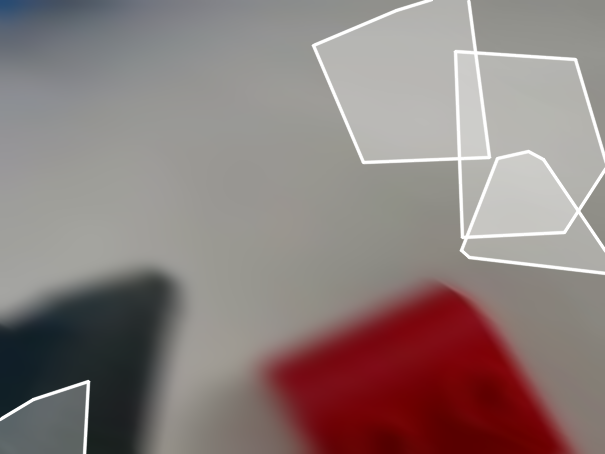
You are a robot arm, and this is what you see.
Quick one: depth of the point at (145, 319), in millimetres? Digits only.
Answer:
94
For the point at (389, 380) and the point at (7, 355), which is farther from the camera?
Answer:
point at (389, 380)
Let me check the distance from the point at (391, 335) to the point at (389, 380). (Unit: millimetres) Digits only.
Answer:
8
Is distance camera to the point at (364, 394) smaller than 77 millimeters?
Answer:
No.
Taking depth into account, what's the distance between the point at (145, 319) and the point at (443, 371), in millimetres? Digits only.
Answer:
45
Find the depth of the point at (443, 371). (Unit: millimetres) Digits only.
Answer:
121
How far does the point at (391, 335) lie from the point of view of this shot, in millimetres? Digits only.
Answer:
126
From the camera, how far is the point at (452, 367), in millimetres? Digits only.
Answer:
121
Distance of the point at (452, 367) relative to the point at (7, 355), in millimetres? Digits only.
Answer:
65
